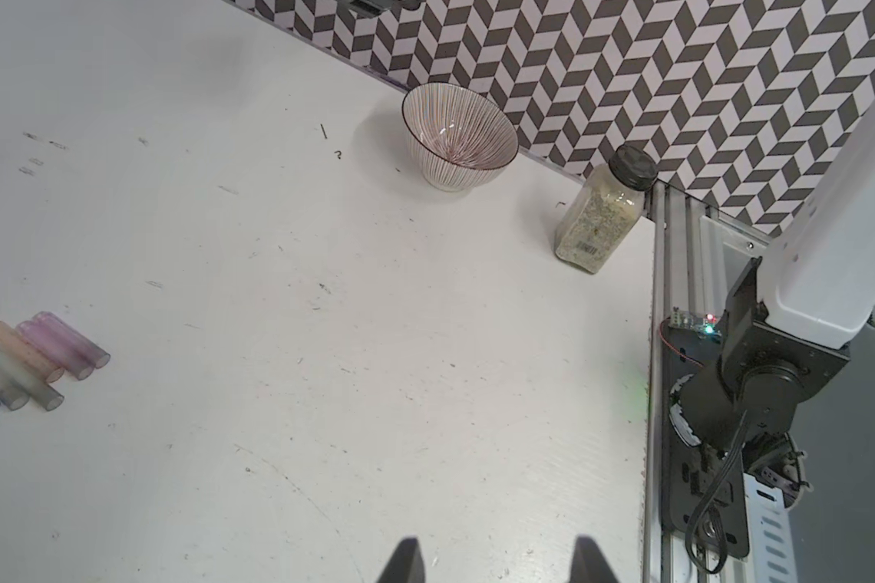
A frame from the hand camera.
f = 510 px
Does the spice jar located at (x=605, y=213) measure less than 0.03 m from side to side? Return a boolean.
false

